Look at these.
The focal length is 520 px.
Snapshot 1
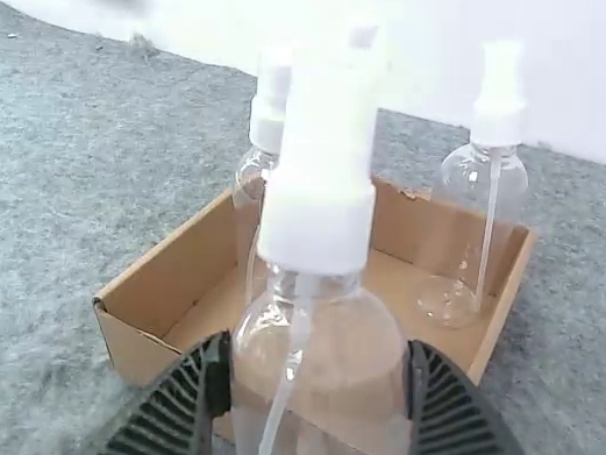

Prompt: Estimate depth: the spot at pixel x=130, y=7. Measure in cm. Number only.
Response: 58.8

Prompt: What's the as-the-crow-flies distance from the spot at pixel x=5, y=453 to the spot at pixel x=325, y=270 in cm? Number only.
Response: 21.8

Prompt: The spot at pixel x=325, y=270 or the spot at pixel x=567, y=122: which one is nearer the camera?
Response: spot at pixel x=325, y=270

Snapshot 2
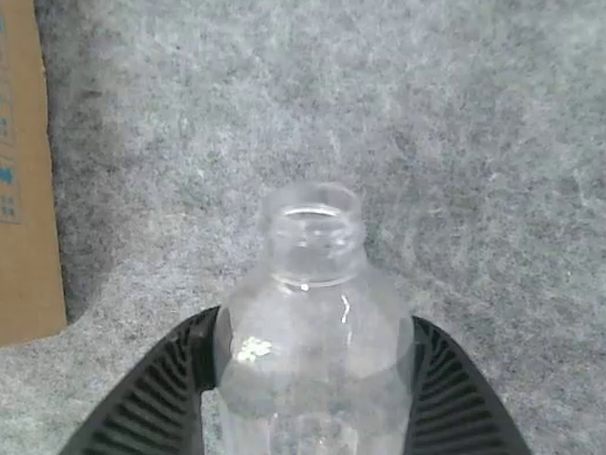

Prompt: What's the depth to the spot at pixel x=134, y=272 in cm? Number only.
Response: 18.5

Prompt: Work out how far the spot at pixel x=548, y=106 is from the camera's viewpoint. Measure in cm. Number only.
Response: 18.2

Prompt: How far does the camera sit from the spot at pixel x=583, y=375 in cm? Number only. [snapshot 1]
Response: 28.2

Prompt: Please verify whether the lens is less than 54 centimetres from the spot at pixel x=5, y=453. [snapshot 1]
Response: Yes.

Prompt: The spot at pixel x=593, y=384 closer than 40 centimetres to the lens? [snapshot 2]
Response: Yes.

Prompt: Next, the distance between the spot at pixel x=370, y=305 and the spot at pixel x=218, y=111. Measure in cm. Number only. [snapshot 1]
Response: 41.7

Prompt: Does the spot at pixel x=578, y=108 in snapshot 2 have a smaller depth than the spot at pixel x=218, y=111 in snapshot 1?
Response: Yes.

